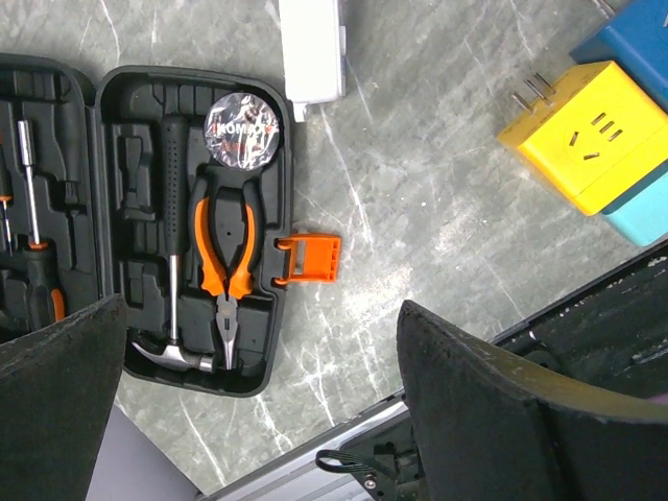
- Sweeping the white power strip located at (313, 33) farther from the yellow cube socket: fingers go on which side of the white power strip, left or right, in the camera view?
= right
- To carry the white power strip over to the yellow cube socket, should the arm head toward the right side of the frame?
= yes
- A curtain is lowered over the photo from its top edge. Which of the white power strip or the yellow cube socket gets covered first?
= the white power strip
